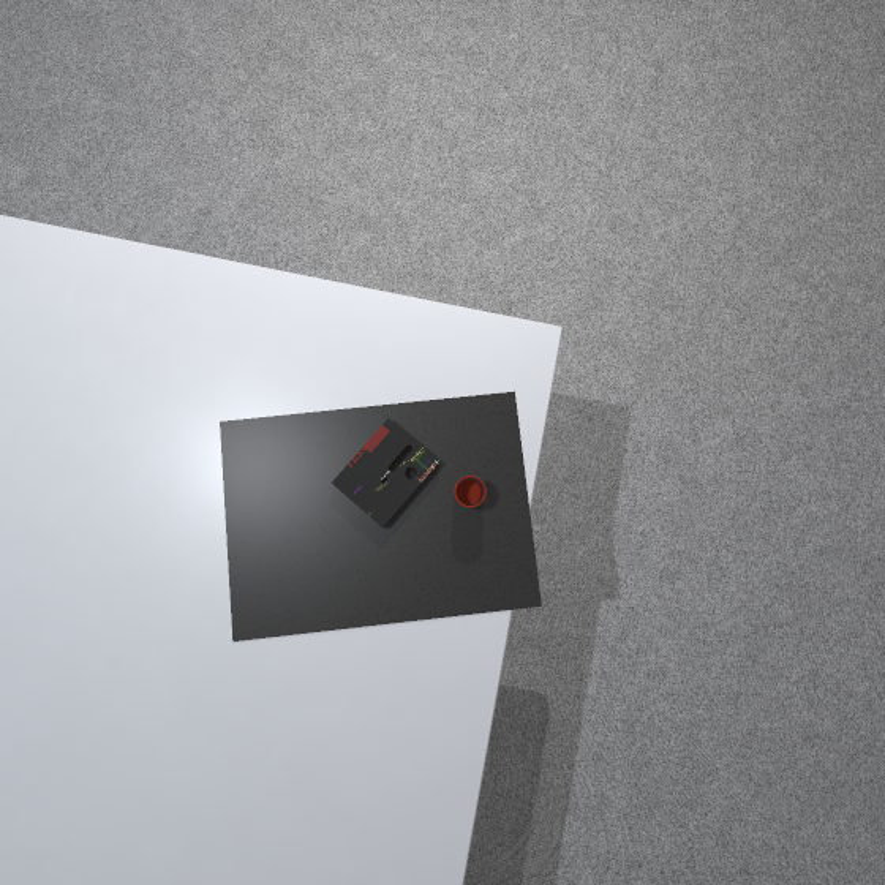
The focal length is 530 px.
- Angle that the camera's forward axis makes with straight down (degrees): 7
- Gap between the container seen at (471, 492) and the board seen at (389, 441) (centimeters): 4
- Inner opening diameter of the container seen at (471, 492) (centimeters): 4
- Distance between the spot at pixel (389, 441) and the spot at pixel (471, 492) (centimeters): 13
